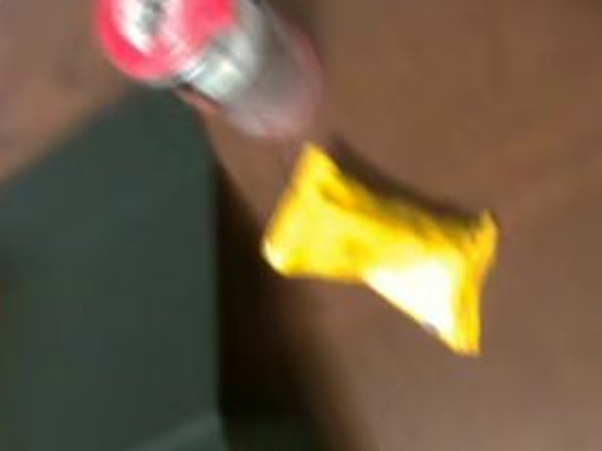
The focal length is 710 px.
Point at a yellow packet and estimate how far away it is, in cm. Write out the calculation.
Pixel: (347, 234)
Edges: (283, 198), (480, 286)
Apparent size = √((480 − 283)² + (286 − 198)²) = 216 px
Physical size ≈ 11.5 cm
Depth = focal length × physical size ÷ apparent size = 710 × 11.5 ÷ 216 = 37.8 cm
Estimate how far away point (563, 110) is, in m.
0.35
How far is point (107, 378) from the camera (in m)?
0.37
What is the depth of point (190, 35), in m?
0.32
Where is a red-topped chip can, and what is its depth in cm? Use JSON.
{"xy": [197, 40], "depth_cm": 32.2}
